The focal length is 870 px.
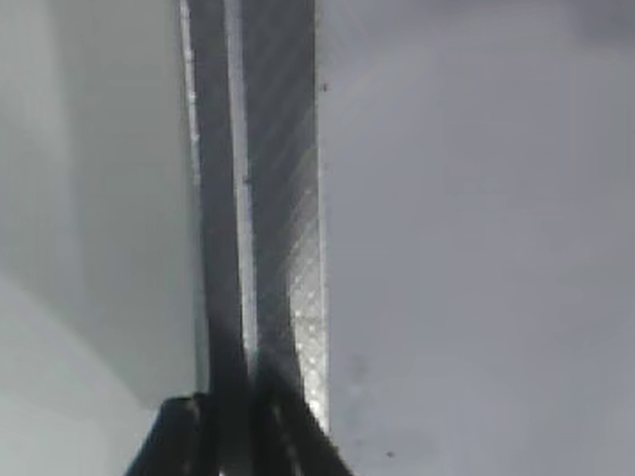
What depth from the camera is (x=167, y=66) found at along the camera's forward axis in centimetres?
11.0

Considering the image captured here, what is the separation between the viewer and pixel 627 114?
0.12 meters

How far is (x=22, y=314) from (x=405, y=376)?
56 millimetres

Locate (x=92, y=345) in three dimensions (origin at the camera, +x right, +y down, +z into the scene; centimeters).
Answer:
(-3.2, 1.5, 12.2)

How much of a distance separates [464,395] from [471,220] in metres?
0.03

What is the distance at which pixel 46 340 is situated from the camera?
0.394 feet

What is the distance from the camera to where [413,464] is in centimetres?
13.7

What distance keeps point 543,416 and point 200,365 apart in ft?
0.17

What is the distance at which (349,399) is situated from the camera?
13.0 centimetres

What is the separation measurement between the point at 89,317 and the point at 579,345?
7.2cm

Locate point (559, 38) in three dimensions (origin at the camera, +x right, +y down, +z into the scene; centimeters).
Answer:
(3.1, -2.6, 11.7)

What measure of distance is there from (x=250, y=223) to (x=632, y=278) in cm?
5.7

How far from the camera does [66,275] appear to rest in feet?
0.39

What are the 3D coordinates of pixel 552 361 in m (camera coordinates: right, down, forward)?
(0.035, 0.018, 0.135)

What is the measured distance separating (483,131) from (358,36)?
0.02 meters

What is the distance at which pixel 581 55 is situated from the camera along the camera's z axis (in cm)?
11.9

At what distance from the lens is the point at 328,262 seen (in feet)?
0.40

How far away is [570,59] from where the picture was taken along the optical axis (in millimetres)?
119
